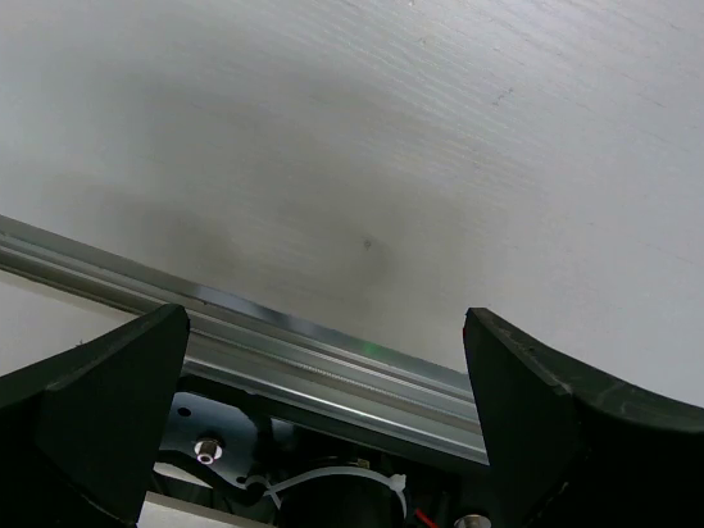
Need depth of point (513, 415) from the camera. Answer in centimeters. ~10.8 cm
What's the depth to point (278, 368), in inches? ~9.3 in
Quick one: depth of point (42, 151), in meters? ~0.181 m
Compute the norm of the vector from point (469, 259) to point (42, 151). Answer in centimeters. ~16.5 cm
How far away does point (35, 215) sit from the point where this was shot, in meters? ~0.195 m
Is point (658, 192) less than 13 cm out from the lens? Nope
